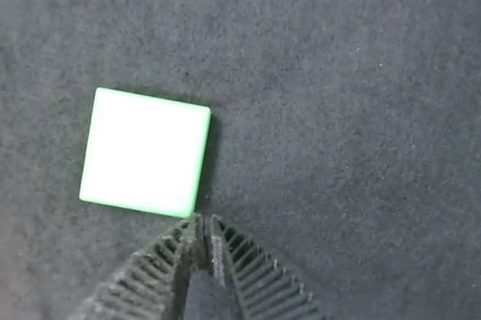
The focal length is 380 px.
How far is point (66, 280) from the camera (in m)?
0.13
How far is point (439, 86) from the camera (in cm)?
13.1
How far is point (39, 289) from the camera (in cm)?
13.5
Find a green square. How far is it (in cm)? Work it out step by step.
Pixel: (145, 151)
Edges: (87, 143), (201, 163)
Apparent size = sqrt((201 - 87)**2 + (163 - 143)**2) = 116 px
Physical size ~ 3.6 cm
Depth = focal length * physical size / apparent size = 380 * 3.6 / 116 = 11.8 cm
